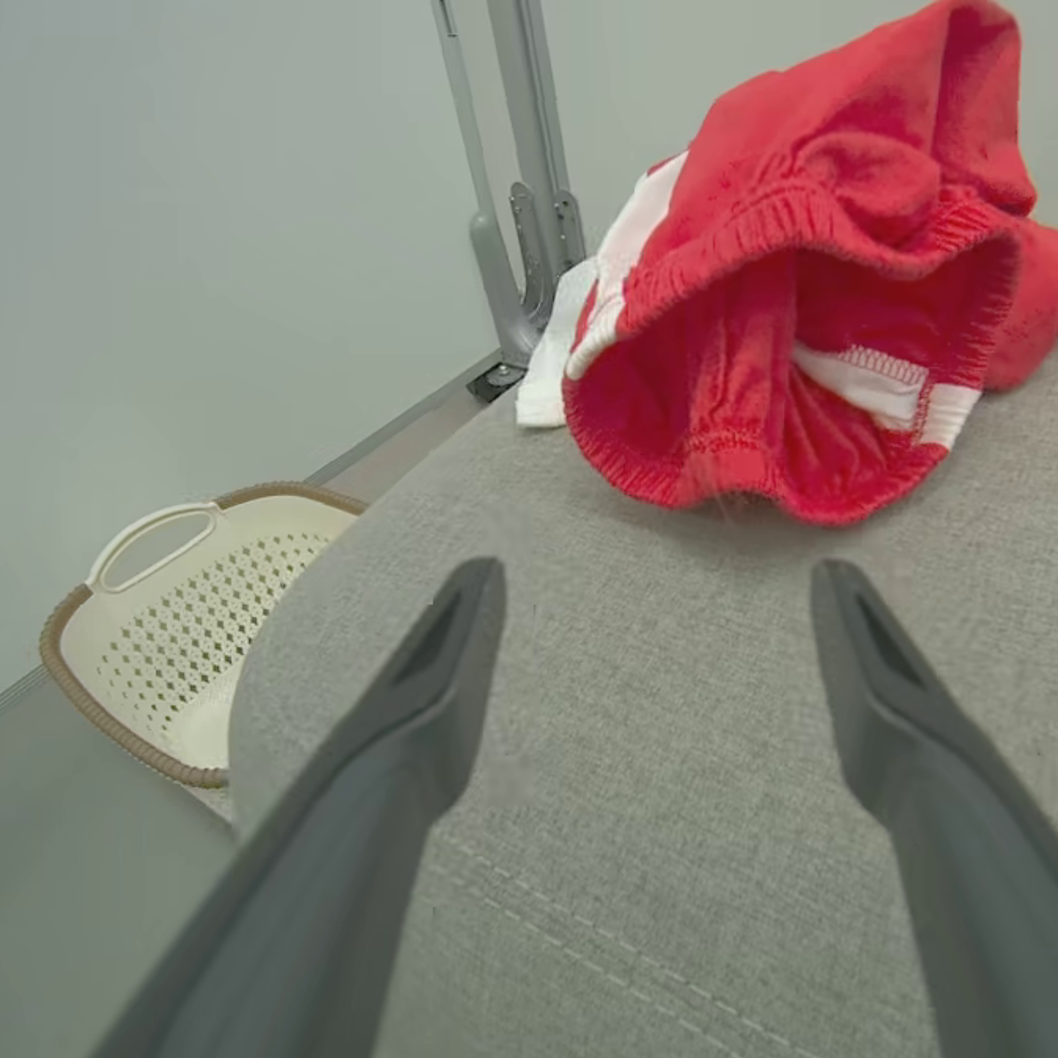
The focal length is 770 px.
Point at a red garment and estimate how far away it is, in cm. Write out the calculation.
Position in the image: (833, 288)
Edges: (735, 89), (904, 493)
Span in the image = sqrt((904 - 735)^2 + (493 - 89)^2) = 438 px
Real span: about 13.4 cm
Depth = focal length * real span / span in the image = 770 * 13.4 / 438 = 23.6 cm
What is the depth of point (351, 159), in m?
0.734
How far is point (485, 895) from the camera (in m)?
0.194
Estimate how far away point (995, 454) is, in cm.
25.1
